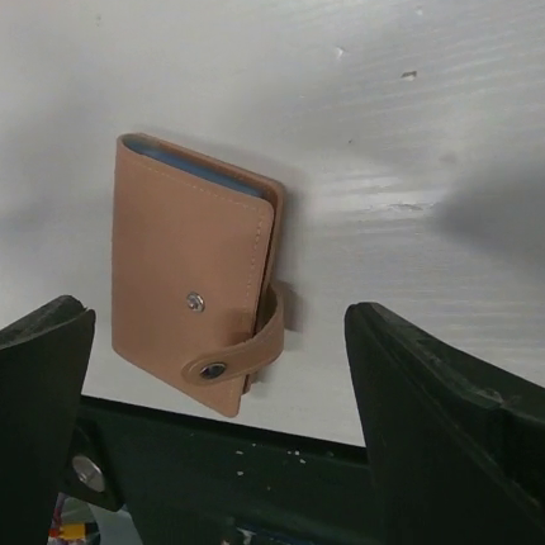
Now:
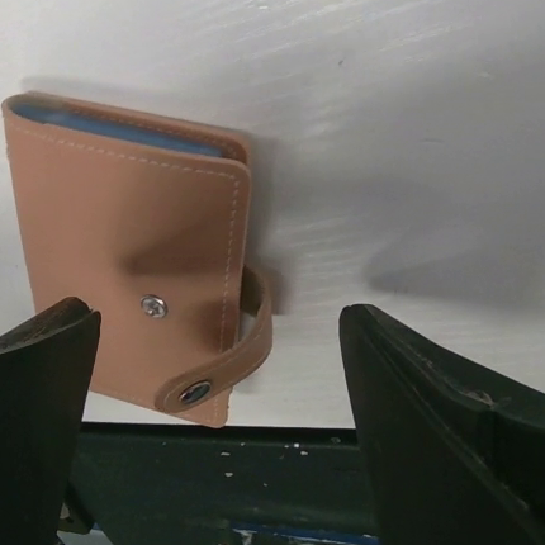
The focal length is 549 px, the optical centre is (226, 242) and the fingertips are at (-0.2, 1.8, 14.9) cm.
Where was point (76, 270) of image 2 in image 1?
[144, 266]
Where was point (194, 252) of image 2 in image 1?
[228, 265]
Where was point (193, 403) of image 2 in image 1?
[210, 380]
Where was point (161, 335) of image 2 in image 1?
[196, 325]
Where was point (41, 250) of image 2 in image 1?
[126, 242]
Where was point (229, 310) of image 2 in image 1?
[249, 312]
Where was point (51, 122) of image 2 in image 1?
[147, 154]
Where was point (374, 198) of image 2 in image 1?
[369, 245]
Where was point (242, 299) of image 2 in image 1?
[260, 306]
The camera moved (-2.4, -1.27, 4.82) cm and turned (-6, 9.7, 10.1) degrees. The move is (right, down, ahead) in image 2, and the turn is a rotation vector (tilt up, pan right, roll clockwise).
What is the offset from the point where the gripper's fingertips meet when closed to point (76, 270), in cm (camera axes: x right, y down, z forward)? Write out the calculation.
Match in image 1: (144, 266)
Lens distortion: small
Without the rotation = (144, 266) rotated by (6, -9.7, -10.1) degrees = (47, 231)
Disparity in y = 231 − 270 = -39 px
Pixels from centre = 231 − 242 = -11 px
Depth = (focal length × move down − pixels from centre × move ahead) ÷ disparity = (549 × (-1.27) − (-11) × 4.82) ÷ (-39) = (-697.23 − (-53.02)) ÷ (-39) = -644.21 ÷ (-39) = 16.5 cm
Right of the camera = (x − centre x) × depth ÷ focal length = (76 − 226) × 16.5 ÷ 549 = -4.5 cm
Down from the camera = (y − centre y) × depth ÷ focal length = (270 − 242) × 16.5 ÷ 549 = 0.8 cm
Offset = (right, down, depth) − fingertips = (-4.5, 0.8, 16.5) − (-0.2, 1.8, 14.9) = (-4.3, -1.0, 1.6) cm
If I closed now, would that point be between the fingertips? no
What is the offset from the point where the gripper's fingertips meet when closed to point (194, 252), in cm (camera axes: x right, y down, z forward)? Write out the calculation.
Match in image 1: (228, 265)
Lens distortion: small
Without the rotation = (228, 265) rotated by (6, -9.7, -10.1) degrees = (134, 215)
Disparity in x = 134 − 194 = -60 px
Pixels from centre = 134 − 226 = -92 px
Depth = (focal length × move right − pixels from centre × move ahead) ÷ disparity = (549 × (-2.4) − (-92) × 4.82) ÷ (-60) = (-1317.6 − (-443.44)) ÷ (-60) = -874.16 ÷ (-60) = 14.6 cm
Right of the camera = (x − centre x) × depth ÷ focal length = (194 − 226) × 14.6 ÷ 549 = -0.9 cm
Down from the camera = (y − centre y) × depth ÷ focal length = (252 − 242) × 14.6 ÷ 549 = 0.3 cm
Offset = (right, down, depth) − fingertips = (-0.9, 0.3, 14.6) − (-0.2, 1.8, 14.9) = (-0.7, -1.5, -0.3) cm
If I closed now, would that point be between the fingertips? maybe
